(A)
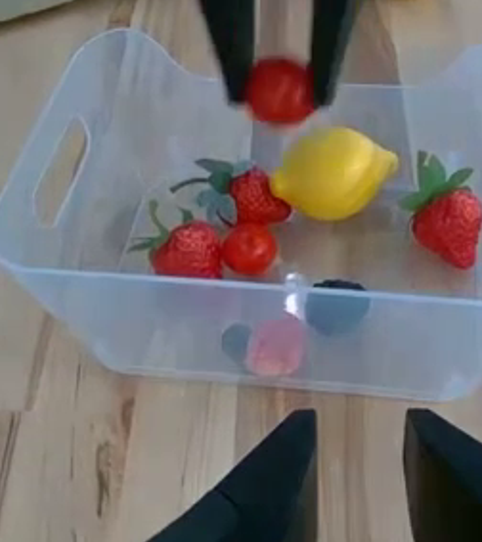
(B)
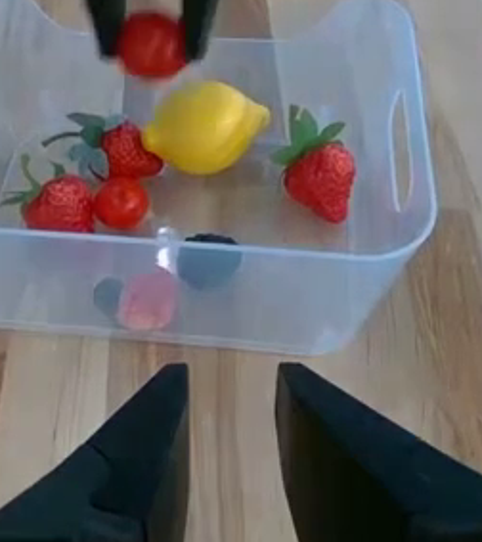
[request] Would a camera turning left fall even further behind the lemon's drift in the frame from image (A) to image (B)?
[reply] no
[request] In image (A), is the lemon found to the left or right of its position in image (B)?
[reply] right
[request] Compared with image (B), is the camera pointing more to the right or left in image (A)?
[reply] left
